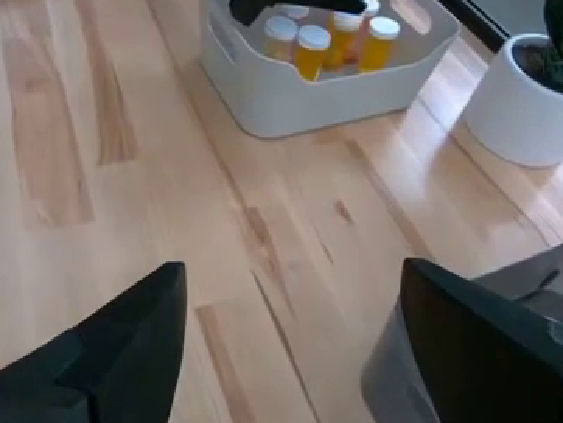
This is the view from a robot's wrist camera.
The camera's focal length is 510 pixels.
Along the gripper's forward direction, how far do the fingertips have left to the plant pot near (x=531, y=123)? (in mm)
About 310 millimetres
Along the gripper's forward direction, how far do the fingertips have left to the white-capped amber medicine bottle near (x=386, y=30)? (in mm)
About 352 millimetres
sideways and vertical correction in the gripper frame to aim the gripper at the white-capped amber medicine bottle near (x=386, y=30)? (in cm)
9.9 centimetres right, then 4.1 centimetres up
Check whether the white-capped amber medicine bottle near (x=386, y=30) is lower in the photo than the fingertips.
No
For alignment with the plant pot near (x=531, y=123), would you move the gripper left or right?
Right
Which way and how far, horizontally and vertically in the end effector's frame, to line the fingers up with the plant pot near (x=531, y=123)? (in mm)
213 millimetres right, then 29 millimetres down
